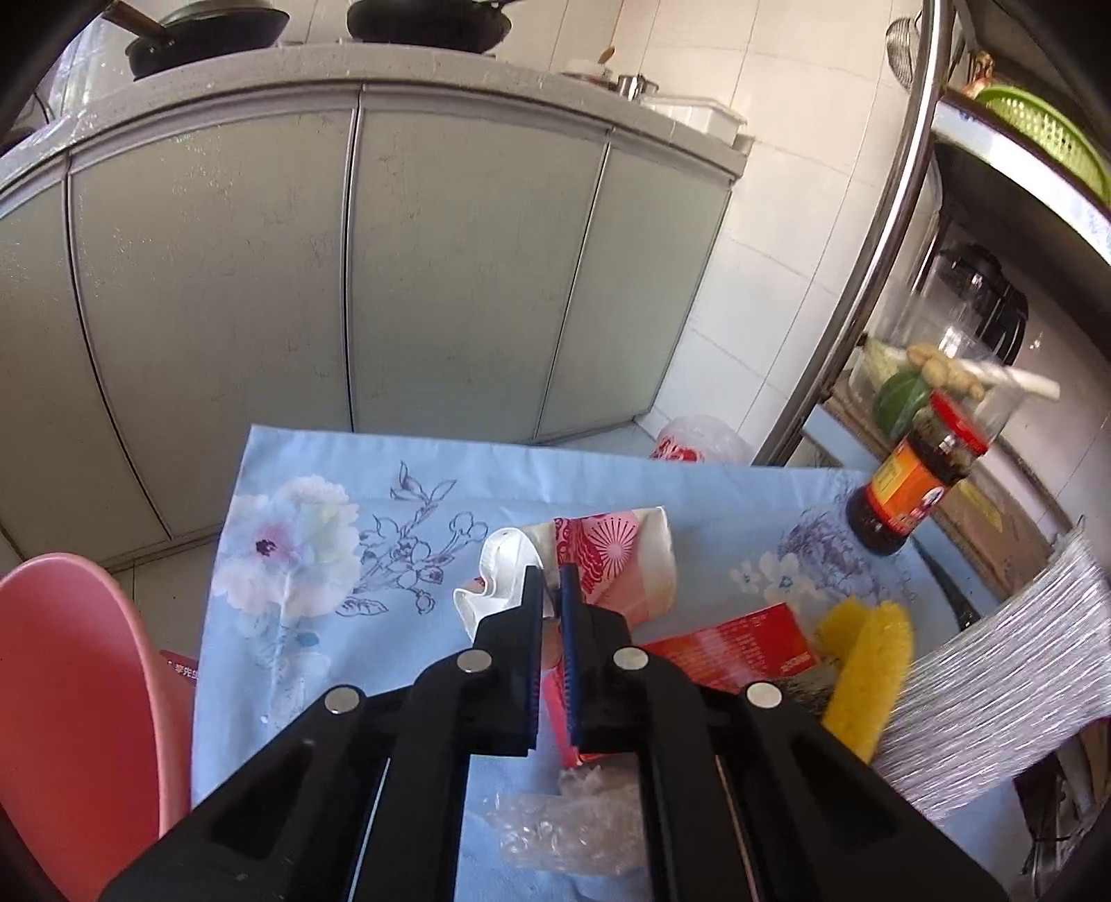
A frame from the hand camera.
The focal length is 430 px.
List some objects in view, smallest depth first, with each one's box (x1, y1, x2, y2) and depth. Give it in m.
- red box: [542, 604, 817, 767], 0.178 m
- clear plastic bag: [650, 414, 753, 466], 0.927 m

